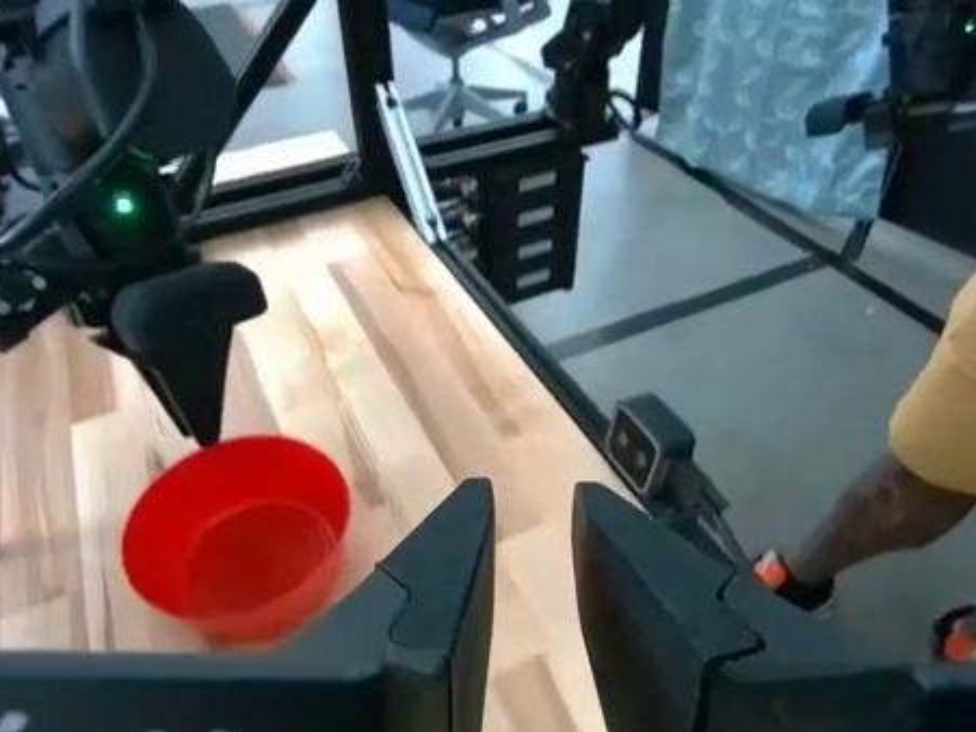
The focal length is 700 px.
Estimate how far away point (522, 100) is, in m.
2.988
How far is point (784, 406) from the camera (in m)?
1.590
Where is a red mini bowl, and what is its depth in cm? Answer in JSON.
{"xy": [232, 538], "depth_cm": 42.0}
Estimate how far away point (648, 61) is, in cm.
249.6
